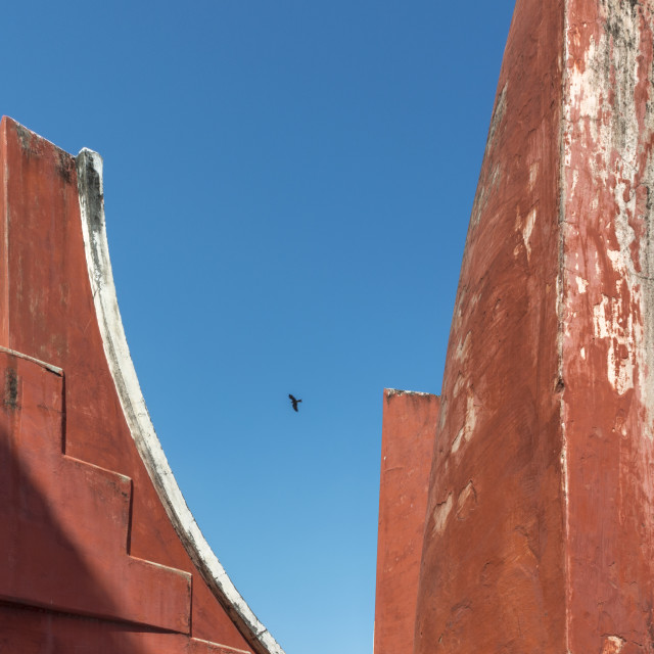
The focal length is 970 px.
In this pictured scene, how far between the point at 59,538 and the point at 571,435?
2465 millimetres

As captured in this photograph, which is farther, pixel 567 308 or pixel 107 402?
pixel 107 402

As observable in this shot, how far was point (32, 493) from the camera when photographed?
404cm

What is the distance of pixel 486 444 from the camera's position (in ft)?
9.33

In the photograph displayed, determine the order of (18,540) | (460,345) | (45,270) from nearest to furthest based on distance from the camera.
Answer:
(460,345), (18,540), (45,270)

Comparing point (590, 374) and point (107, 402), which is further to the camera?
point (107, 402)

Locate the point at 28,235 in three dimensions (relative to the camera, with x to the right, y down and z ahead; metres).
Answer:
(-1.44, -0.44, 4.64)

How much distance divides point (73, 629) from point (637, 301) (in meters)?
2.72

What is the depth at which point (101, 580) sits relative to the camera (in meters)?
4.25

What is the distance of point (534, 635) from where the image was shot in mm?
2469

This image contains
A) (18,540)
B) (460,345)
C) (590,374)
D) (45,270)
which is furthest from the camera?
(45,270)

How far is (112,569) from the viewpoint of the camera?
434 cm

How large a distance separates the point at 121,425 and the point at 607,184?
2826 mm

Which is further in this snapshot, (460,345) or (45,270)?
(45,270)

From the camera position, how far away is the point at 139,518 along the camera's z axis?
4648mm

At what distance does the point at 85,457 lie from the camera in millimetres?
4469

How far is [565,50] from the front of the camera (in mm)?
2973

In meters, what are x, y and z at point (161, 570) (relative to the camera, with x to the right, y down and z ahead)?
(-0.79, 1.16, 4.61)

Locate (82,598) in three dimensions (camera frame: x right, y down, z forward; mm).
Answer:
(-1046, 1159, 4133)

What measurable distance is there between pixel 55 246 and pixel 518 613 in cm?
311

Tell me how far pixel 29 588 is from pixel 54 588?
0.13 metres

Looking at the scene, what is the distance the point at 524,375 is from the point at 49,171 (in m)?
3.05

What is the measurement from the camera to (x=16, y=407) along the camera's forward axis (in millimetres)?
4090
